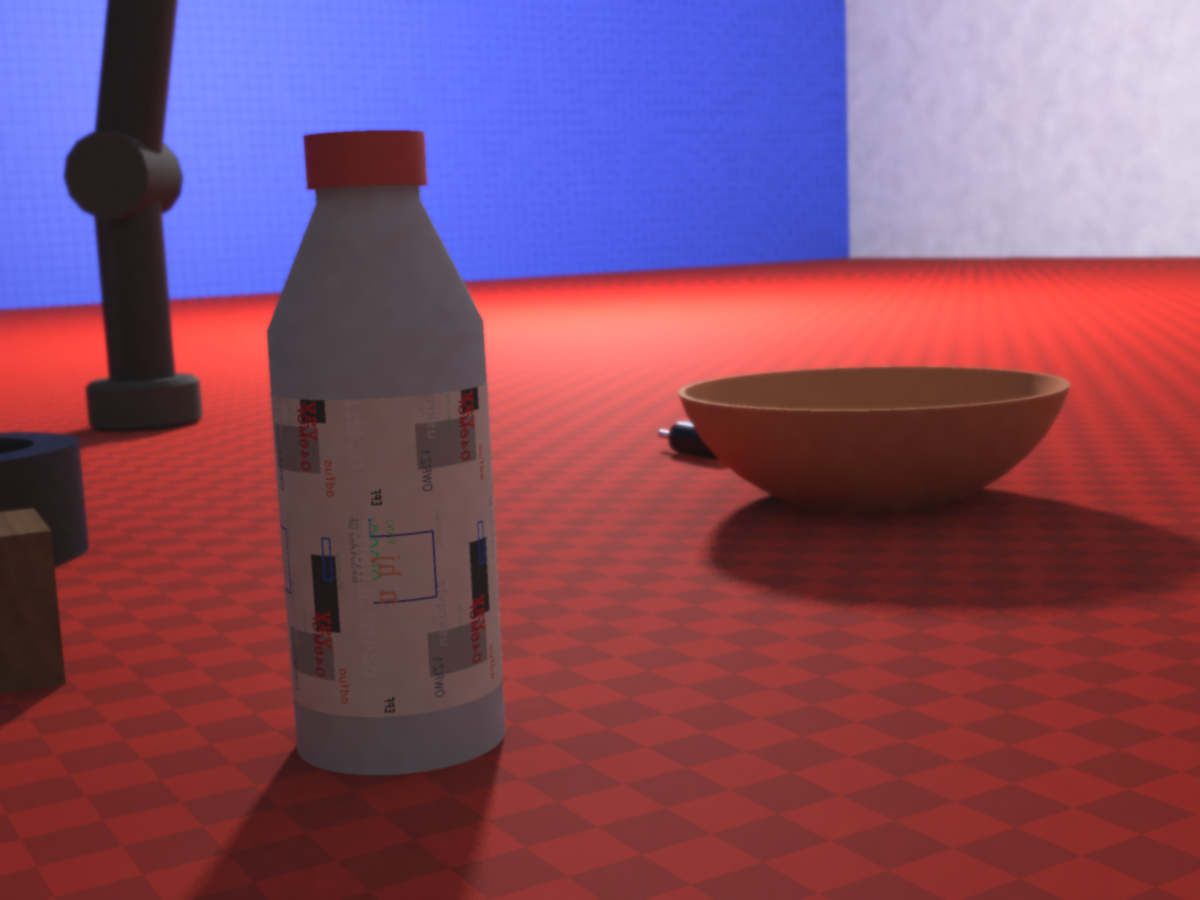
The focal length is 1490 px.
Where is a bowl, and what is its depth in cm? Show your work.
Pixel: (874, 441)
Edges: (702, 439), (1041, 439)
Size in pixels = 1041 - 702 = 339 px
Physical size ≈ 14.8 cm
Distance from the camera = focal length · physical size / size in pixels = 1490 · 14.8 / 339 = 65.1 cm
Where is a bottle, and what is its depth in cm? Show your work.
Pixel: (384, 474)
Edges: (362, 130), (404, 773)
Size in pixels = √((404 - 362)² + (773 - 130)²) = 644 px
Physical size ≈ 15.7 cm
Distance from the camera = focal length · physical size / size in pixels = 1490 · 15.7 / 644 = 36.3 cm
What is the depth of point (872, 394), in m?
0.780
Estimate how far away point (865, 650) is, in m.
0.458
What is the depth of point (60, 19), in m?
3.308
